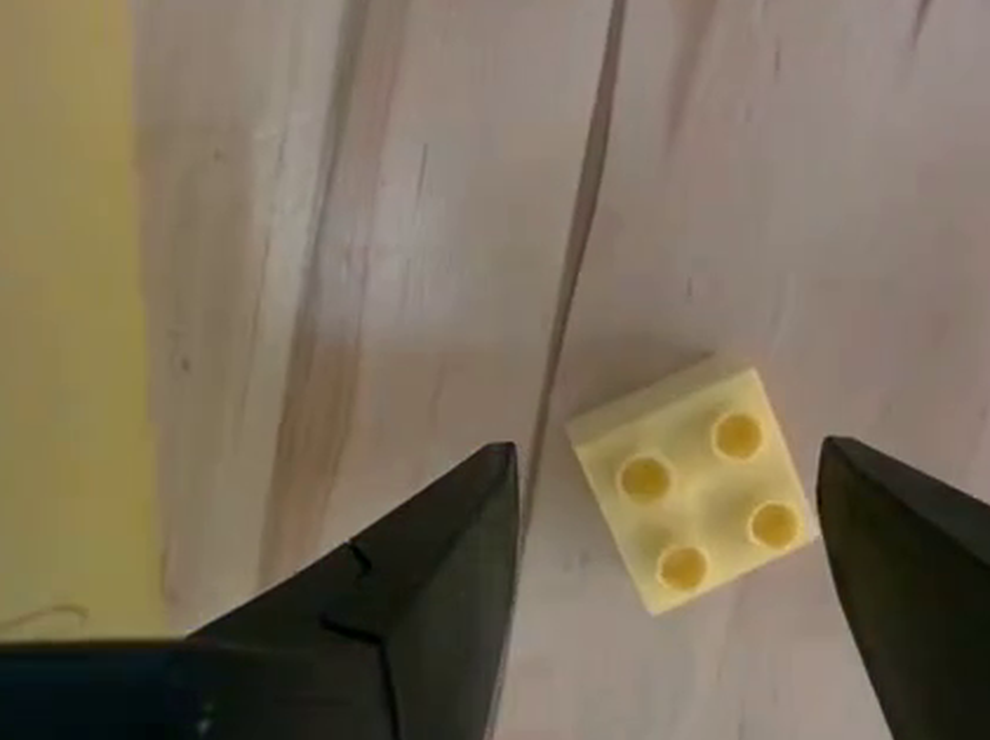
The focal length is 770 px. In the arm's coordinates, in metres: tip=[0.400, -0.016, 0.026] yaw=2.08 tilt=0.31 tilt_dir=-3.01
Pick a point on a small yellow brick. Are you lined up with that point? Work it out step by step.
Small yellow brick: pixel (692, 480)
Spot straight below the gripper: (667, 463)
Gap right in the picture ≈ 0.005 m
Gap up in the picture ≈ -0.003 m
Picture right, in the arm's axes = (cos(yaw), sin(yaw)) = (cos(2.08), sin(2.08)) = (-0.487, 0.873)
Picture up, in the arm's axes = (-sin(yaw), cos(yaw)) = (-0.873, -0.487)
Move = gap right × picture right + gap up × picture up = 0.005 × (-0.487, 0.873) + (-0.003) × (-0.873, -0.487) = (0.000, 0.006) m
Target = tip + move = (0.400, -0.016) + (0.000, 0.006) = (0.400, -0.010) m
Distance to move = √(0.000² + 0.006²) = 0.006 m
Lined up (within 0.02 m)? 0.006 < 0.02, so yes
